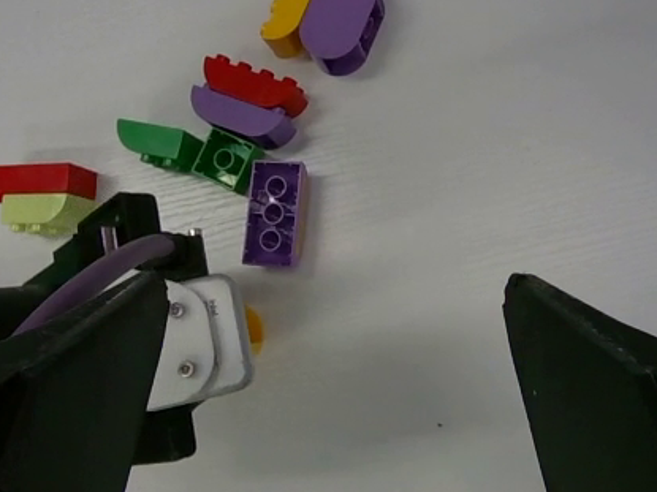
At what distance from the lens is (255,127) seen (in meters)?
0.369

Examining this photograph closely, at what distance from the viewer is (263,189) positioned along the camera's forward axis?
38.5 cm

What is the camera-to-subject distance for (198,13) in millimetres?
419

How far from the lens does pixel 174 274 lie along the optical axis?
8.74 inches

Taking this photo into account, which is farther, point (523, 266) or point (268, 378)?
point (268, 378)

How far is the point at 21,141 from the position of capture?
1.444ft

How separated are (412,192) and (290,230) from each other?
0.253ft

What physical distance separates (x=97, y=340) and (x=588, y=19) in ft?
1.154

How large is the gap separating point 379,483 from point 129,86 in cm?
30.3

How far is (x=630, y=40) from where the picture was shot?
355mm

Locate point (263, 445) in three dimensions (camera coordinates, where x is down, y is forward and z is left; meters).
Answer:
(0.119, 0.382, 0.039)

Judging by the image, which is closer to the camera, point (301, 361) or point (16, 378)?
point (16, 378)

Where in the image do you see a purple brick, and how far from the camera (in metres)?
(274, 214), 0.382 metres

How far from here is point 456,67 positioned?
1.234 ft

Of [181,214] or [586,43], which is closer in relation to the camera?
[586,43]

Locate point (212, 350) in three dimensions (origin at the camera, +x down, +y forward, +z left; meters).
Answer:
(0.035, 0.211, 0.039)

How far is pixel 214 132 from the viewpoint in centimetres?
38.4

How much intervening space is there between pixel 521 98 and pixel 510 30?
0.044 meters
